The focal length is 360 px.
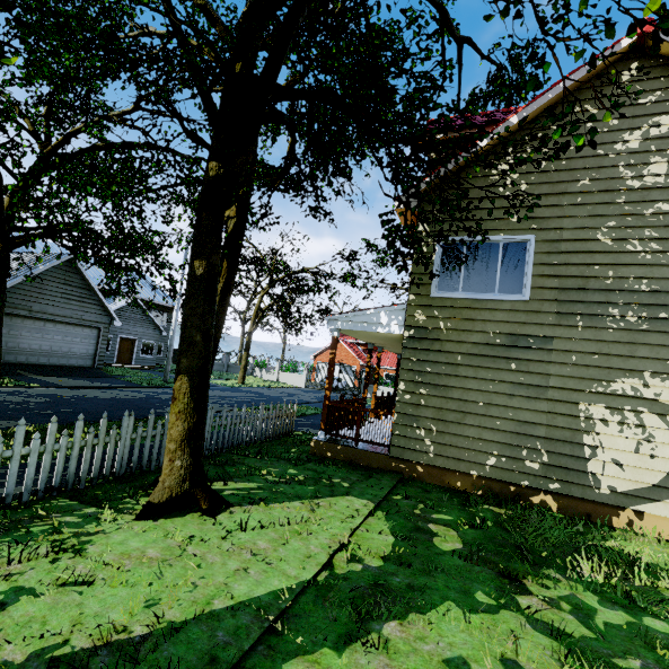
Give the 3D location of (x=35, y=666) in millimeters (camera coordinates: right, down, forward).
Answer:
(-1956, 2177, 2310)

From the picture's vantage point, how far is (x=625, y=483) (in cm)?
650

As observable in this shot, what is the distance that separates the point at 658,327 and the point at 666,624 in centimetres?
497

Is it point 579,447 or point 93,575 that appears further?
point 579,447

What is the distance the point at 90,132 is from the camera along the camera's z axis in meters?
19.5

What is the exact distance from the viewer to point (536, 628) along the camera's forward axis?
11.0 feet

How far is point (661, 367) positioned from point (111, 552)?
8.90 meters

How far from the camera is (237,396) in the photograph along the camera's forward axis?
20.9 metres

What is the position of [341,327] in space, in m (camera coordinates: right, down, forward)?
(0.18, -0.15, 9.05)

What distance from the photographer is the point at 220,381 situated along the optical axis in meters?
28.3

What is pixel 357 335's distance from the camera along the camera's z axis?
10244 mm

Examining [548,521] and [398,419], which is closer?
[548,521]

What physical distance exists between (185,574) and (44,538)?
1712 millimetres

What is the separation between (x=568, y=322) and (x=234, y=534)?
7052mm

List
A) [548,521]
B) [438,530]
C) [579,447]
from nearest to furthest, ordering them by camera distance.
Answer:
[438,530] < [548,521] < [579,447]

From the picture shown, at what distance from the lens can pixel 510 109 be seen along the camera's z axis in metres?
9.51

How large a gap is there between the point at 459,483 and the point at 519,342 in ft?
10.5

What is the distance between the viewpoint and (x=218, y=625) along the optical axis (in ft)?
9.34

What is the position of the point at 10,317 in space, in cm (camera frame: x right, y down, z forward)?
(-1587, -80, 1774)

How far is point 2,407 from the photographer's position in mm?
10475

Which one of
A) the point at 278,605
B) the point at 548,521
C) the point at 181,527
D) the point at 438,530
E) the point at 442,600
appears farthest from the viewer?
the point at 548,521

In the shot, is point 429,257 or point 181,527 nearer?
point 181,527

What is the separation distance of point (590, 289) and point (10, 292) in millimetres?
23261
